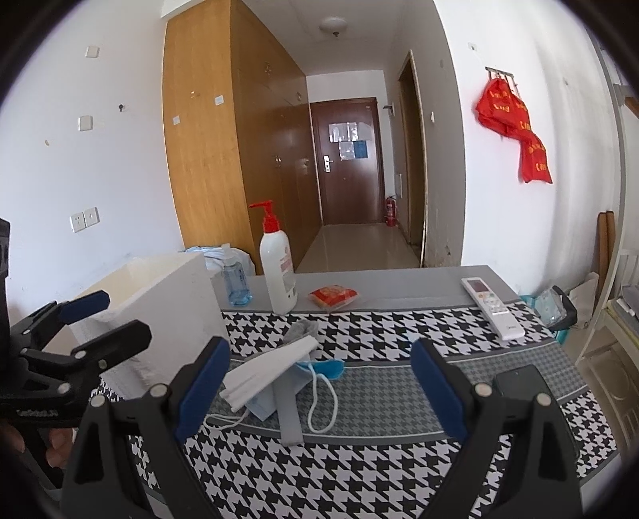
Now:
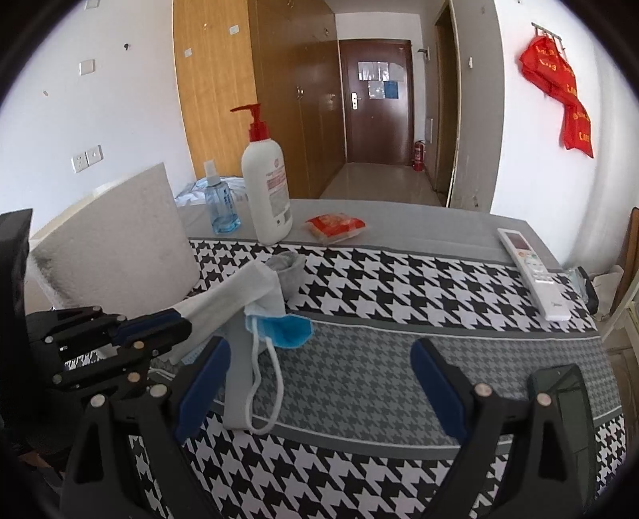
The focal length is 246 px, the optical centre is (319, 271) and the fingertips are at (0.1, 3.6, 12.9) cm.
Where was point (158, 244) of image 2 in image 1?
[203, 319]
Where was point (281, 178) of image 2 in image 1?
[289, 261]
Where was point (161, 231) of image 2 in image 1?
[205, 308]
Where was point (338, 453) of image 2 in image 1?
[367, 447]
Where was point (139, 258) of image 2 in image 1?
[190, 331]
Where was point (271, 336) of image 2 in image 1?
[322, 373]
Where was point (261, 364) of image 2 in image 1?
[299, 400]
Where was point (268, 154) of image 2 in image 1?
[280, 243]
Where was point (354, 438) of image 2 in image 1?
[376, 435]
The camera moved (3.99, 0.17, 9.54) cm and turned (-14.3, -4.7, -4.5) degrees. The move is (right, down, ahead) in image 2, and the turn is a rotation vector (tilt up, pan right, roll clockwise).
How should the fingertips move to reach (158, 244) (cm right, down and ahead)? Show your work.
In image 1: (203, 319)
Lens distortion: too large to triangulate
Estimated depth ≈ 21.8 cm
Right of the camera ≈ -17.1 cm
Down from the camera ≈ -2.9 cm
From the fingertips = (right, down, depth) − fingertips = (-17.1, -2.9, 21.8) − (0.1, 3.6, 12.9) = (-17.2, -6.5, 8.9) cm
Between the fingers? no
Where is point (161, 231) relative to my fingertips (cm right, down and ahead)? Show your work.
In image 1: (205, 308)
Lens distortion: too large to triangulate
Estimated depth ≈ 22.0 cm
Right of the camera ≈ -16.9 cm
Down from the camera ≈ -4.3 cm
From the fingertips = (right, down, depth) − fingertips = (-16.9, -4.3, 22.0) − (0.1, 3.6, 12.9) = (-17.0, -7.9, 9.1) cm
Between the fingers? no
